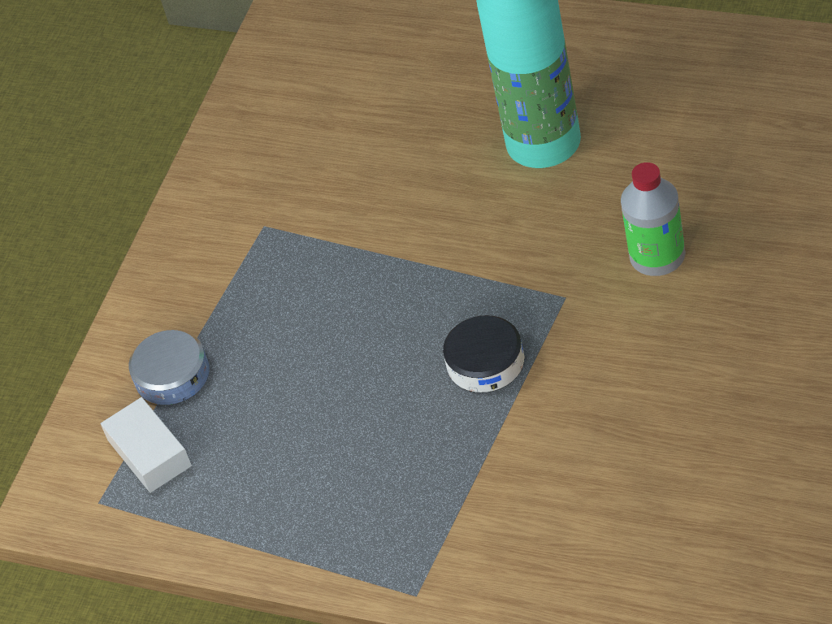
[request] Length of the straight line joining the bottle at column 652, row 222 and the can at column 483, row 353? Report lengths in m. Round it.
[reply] 0.2
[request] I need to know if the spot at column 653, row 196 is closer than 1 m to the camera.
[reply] Nope
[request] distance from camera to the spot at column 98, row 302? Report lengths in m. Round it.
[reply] 4.1
